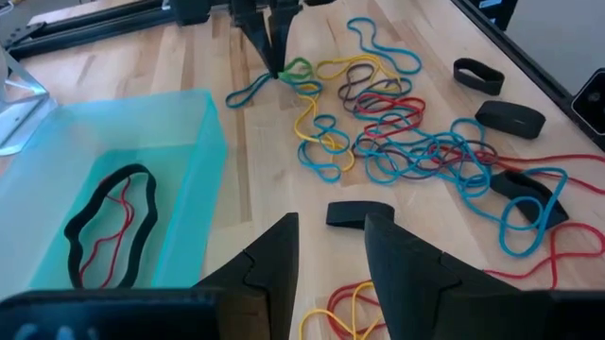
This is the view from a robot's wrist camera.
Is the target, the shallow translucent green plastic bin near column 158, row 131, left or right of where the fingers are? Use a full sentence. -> To grasp the shallow translucent green plastic bin near column 158, row 131, the jaws have to slide left.
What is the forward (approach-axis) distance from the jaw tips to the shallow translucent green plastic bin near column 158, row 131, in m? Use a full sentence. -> Moving straight along its axis, the tool tip reaches the level of the shallow translucent green plastic bin near column 158, row 131 after 0.241 metres.
